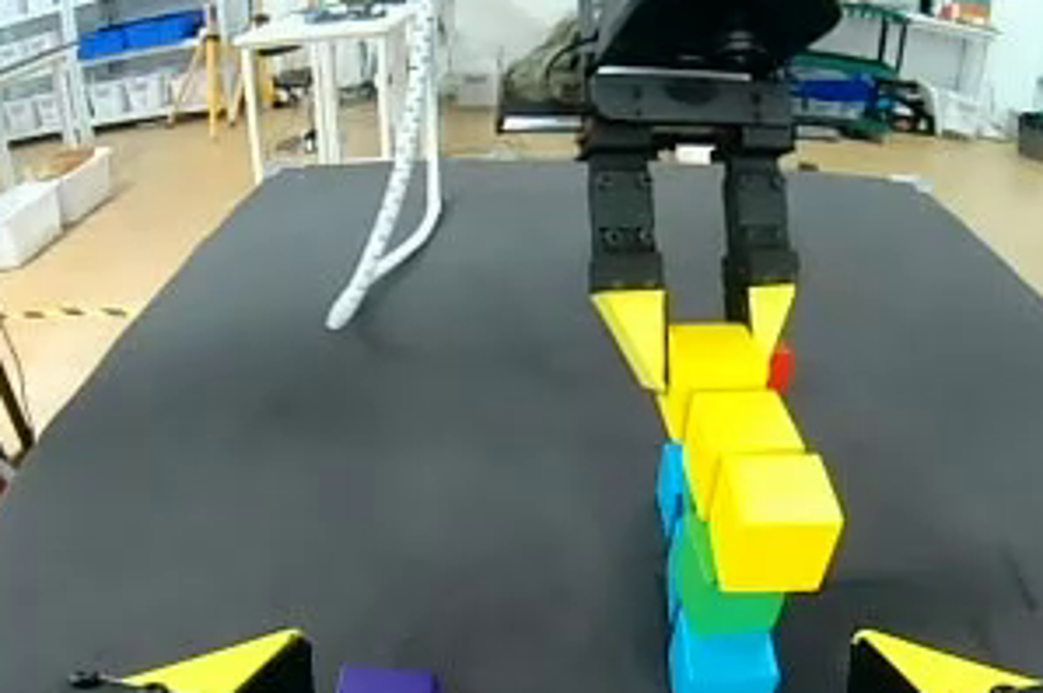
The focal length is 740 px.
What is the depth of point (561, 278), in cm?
49.5
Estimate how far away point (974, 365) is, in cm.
43.2
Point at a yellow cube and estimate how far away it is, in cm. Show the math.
Pixel: (775, 516)
Endpoints: (777, 453), (777, 589)
Span in pixels = 589 - 453 = 136 px
Actual span ≈ 3.9 cm
Distance = focal length * actual span / span in pixels = 740 * 3.9 / 136 = 21.2 cm
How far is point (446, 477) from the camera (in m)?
0.329
